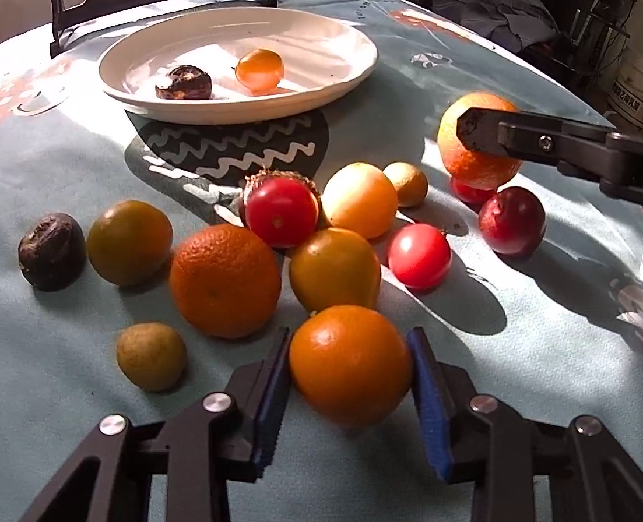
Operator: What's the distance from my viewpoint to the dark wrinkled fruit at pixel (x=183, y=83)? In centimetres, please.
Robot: Around 22.0 cm
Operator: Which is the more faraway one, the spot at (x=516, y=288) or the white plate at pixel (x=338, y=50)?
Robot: The white plate at pixel (x=338, y=50)
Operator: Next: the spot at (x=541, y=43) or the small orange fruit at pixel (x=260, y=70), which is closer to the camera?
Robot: The small orange fruit at pixel (x=260, y=70)
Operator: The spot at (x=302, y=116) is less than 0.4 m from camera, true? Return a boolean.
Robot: True
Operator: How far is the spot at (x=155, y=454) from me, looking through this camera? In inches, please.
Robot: Around 2.6 in
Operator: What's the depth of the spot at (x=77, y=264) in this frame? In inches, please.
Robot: Around 6.1 in
